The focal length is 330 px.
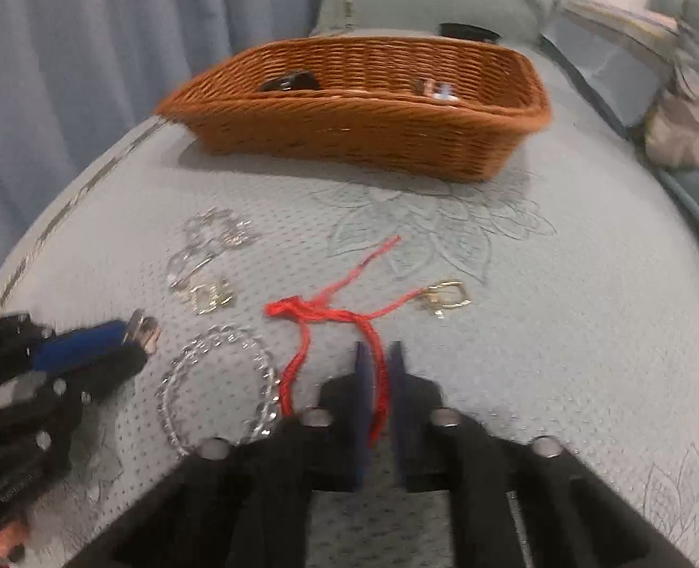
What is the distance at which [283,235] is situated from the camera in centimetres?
17.9

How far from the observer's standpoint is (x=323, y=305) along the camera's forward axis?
0.481 ft

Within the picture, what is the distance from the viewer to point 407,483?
6.7 centimetres

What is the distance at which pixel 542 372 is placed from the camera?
117 millimetres

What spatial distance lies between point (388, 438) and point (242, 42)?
933 millimetres

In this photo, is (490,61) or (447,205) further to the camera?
(490,61)

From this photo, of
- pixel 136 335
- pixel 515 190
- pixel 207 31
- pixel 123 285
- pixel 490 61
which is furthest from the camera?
pixel 207 31

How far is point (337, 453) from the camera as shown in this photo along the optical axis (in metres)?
0.073

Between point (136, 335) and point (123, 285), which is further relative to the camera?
point (123, 285)

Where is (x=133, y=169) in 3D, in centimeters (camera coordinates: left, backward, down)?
(22.6, -27.3, -11.4)

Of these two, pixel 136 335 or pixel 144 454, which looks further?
pixel 136 335

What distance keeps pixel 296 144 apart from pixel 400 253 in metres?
0.114

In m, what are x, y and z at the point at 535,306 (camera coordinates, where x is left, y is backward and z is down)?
(-0.086, -0.137, 0.011)

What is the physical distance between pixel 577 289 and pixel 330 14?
3.749 feet

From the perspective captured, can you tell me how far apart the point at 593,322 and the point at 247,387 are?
0.530 ft

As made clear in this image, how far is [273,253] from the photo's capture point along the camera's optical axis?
0.560 ft

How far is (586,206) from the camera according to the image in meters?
0.183

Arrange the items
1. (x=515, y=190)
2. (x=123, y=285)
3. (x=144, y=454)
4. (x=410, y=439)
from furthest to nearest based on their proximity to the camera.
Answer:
(x=515, y=190) → (x=123, y=285) → (x=144, y=454) → (x=410, y=439)

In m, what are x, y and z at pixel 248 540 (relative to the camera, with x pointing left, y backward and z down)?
(0.020, -0.045, 0.047)

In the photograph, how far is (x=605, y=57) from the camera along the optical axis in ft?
1.086

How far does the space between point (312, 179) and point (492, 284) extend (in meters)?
0.133

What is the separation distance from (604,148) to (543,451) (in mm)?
343

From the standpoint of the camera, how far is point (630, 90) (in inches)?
10.54
